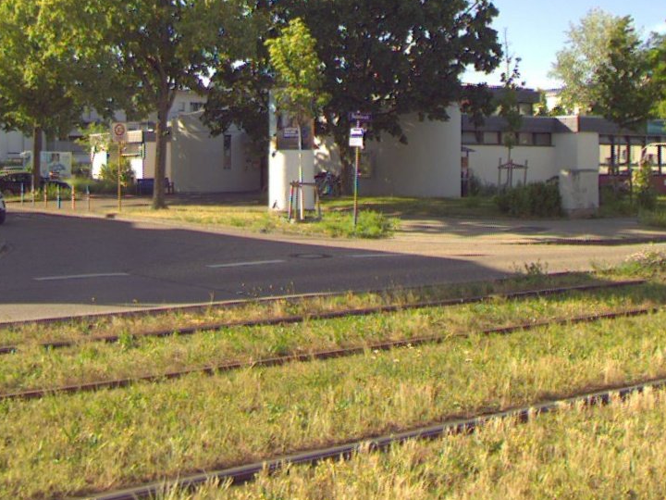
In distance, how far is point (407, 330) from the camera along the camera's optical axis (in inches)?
335

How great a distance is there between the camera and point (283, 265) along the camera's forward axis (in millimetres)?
14281

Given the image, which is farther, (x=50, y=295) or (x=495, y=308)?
(x=50, y=295)

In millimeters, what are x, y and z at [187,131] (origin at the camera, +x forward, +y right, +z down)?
(46762, -7582, -5923)

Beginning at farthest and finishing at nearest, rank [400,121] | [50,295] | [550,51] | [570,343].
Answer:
[550,51] → [400,121] → [50,295] → [570,343]

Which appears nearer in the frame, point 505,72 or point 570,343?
point 570,343

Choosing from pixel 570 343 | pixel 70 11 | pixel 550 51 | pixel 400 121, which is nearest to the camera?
pixel 570 343

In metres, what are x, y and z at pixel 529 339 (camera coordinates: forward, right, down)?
(8.08, 1.58, 0.69)

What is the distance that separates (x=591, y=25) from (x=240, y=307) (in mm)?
61496

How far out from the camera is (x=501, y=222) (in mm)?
24829

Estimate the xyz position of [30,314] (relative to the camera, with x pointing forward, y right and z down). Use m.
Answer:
(9.25, -3.16, 0.67)

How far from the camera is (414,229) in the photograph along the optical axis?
2343cm

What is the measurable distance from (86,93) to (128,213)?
33.8ft

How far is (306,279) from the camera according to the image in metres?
12.6

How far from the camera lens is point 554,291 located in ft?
37.0

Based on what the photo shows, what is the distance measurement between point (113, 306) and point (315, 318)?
7.50 ft

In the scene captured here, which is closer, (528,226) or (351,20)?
(528,226)

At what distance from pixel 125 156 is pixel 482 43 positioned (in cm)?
3300

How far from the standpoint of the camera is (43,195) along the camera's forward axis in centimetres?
4036

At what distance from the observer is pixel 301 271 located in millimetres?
13484

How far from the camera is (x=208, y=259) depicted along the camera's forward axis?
14756mm

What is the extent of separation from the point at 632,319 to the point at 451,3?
26.9 metres

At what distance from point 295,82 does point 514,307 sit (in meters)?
16.5
